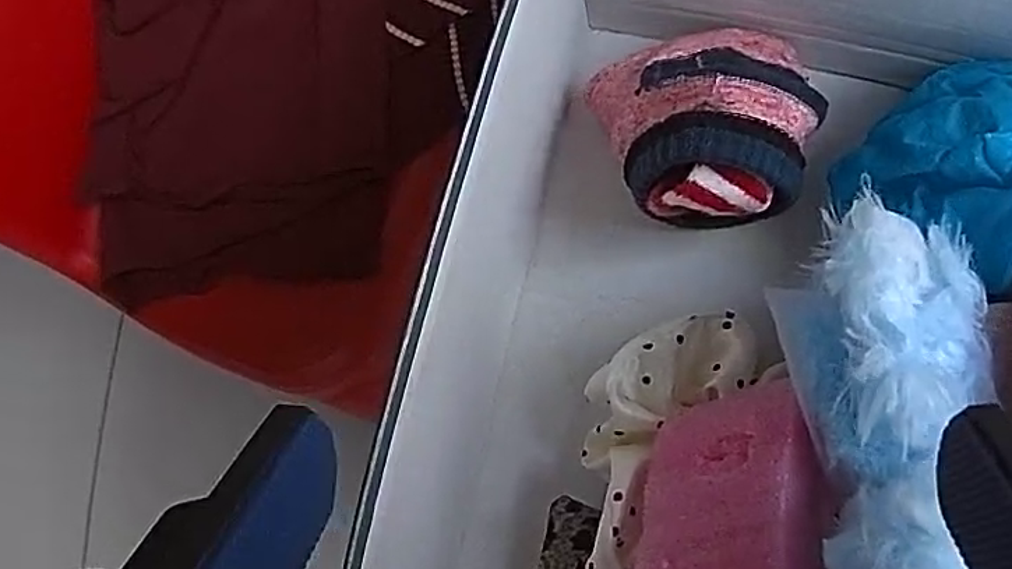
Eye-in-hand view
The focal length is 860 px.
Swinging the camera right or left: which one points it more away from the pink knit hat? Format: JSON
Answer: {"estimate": "left"}
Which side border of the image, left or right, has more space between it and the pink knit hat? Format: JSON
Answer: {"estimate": "left"}
